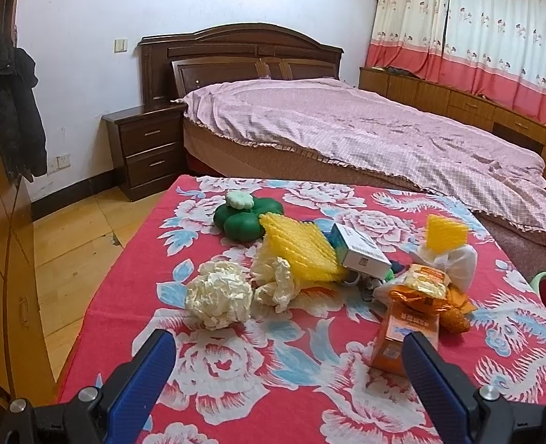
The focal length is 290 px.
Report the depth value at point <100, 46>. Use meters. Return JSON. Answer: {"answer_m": 1.32}
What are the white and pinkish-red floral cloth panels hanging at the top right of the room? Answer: curtains
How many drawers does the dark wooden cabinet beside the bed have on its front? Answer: two
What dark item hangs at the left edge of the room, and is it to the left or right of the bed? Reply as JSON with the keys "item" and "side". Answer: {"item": "jacket", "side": "left"}
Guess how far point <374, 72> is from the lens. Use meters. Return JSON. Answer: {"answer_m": 3.02}
